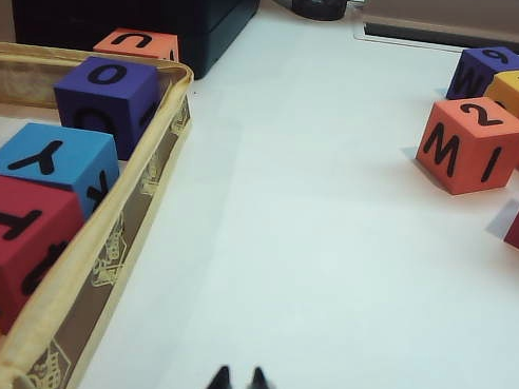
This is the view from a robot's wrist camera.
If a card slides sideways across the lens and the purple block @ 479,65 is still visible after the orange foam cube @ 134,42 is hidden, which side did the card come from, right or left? left
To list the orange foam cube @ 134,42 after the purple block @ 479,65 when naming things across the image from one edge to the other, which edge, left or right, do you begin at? right
